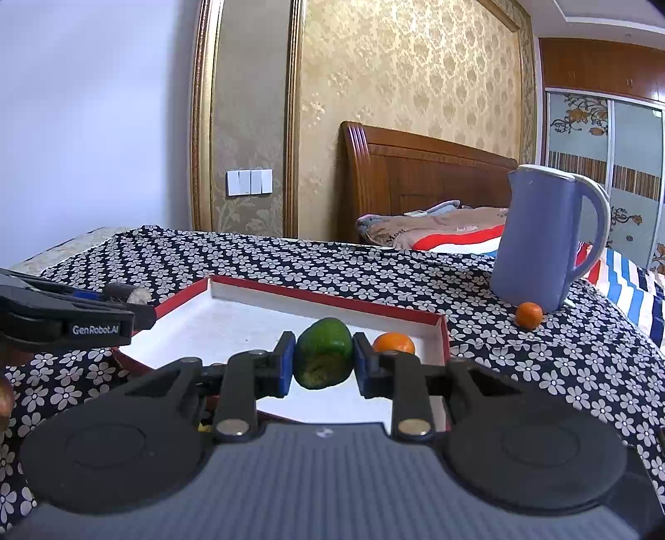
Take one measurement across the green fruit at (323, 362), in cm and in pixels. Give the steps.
Real size: about 3.2 cm
Edge pixels: (323, 318), (323, 388)
Apparent size = 388 - 318 = 70 px
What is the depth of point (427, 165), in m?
1.51
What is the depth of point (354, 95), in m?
1.26
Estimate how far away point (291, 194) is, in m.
1.20
